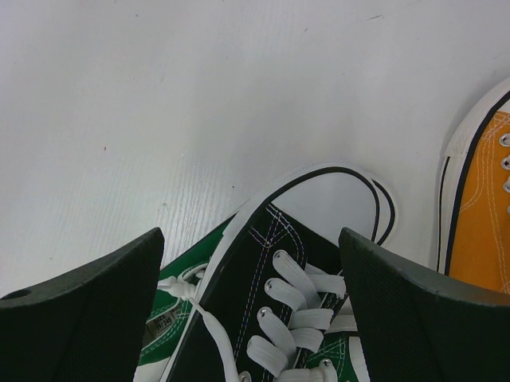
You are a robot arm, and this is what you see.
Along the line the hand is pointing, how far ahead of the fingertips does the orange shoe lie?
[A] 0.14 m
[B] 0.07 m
[B] 0.07 m
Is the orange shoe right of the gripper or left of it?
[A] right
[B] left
[A] right
